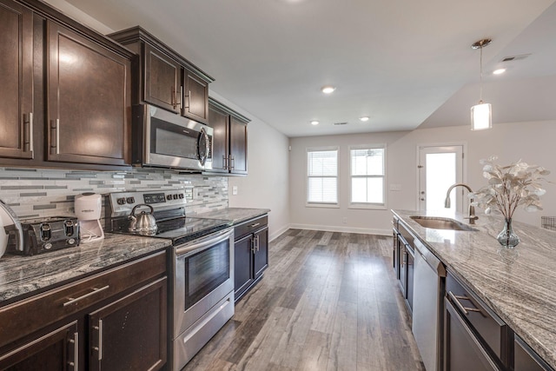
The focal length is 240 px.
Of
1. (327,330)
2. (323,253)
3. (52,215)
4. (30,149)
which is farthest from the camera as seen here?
(323,253)

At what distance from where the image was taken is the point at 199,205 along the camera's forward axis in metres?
2.88

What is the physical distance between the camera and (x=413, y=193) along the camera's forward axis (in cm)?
554

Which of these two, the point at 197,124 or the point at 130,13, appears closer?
the point at 130,13

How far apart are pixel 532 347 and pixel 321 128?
5023mm

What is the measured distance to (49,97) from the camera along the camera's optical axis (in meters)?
1.23

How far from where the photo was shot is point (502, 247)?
1.45m

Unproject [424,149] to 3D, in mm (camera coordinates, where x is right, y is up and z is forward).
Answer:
(3270, 815, 5469)

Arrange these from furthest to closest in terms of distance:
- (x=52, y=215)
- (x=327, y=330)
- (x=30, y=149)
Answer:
(x=327, y=330) → (x=52, y=215) → (x=30, y=149)

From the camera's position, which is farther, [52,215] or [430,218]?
[430,218]

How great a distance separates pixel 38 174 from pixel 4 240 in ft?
1.67

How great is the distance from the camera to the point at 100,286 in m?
1.14

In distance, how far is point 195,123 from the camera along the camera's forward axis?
2137 millimetres

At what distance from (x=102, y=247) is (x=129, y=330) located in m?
0.47

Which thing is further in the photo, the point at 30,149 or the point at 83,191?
the point at 83,191

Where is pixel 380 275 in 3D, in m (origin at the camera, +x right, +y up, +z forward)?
(1.38, -1.21, 3.29)

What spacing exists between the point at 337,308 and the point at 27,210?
255 centimetres

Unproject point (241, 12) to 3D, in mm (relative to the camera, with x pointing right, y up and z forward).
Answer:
(-246, 1180, 1671)

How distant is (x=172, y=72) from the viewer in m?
1.91

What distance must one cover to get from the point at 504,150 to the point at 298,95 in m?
4.76

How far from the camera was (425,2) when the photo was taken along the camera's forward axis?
1565mm

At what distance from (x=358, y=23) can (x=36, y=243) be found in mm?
2361

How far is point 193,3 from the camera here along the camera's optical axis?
158 cm
